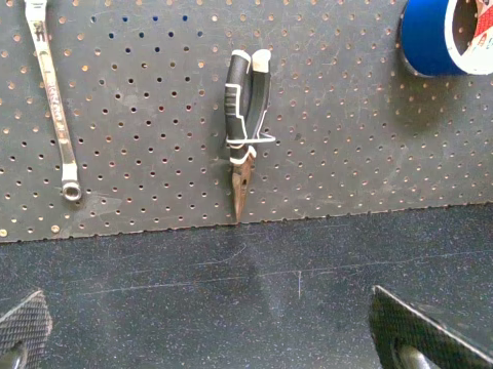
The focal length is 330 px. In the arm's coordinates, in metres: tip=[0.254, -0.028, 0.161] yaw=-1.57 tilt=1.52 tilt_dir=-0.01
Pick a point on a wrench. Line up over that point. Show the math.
Wrench: pixel (54, 97)
Where the gripper would land: below the image
Offset right in the image: about -0.140 m
Offset up in the image: about 0.214 m
Image right, in the arm's axes = (cos(yaw), sin(yaw)) = (cos(-1.57), sin(-1.57)) = (0.001, -1.000)
Image up, in the arm's axes = (-sin(yaw), cos(yaw)) = (1.000, 0.001)
Move = offset right * image right + offset up * image up = -0.140 * (0.001, -1.000) + 0.214 * (1.000, 0.001) = (0.214, 0.140) m
New position = tip + move = (0.254, -0.028) + (0.214, 0.140) = (0.468, 0.112) m
Distance to move = sqrt(0.214^2 + 0.140^2) = 0.256 m
Lined up already (within 0.02 m)? 0.256 >= 0.02, so no
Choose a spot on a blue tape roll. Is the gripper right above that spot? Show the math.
Blue tape roll: pixel (469, 37)
Where the gripper would land: below the image
Offset right in the image: about 0.247 m
Offset up in the image: about 0.305 m
Image right, in the arm's axes = (cos(yaw), sin(yaw)) = (cos(-1.57), sin(-1.57)) = (0.001, -1.000)
Image up, in the arm's axes = (-sin(yaw), cos(yaw)) = (1.000, 0.001)
Move = offset right * image right + offset up * image up = 0.247 * (0.001, -1.000) + 0.305 * (1.000, 0.001) = (0.305, -0.247) m
New position = tip + move = (0.254, -0.028) + (0.305, -0.247) = (0.559, -0.275) m
Distance to move = sqrt(0.305^2 + (-0.247)^2) = 0.392 m
Lined up (within 0.02 m)? 0.392 >= 0.02, so no
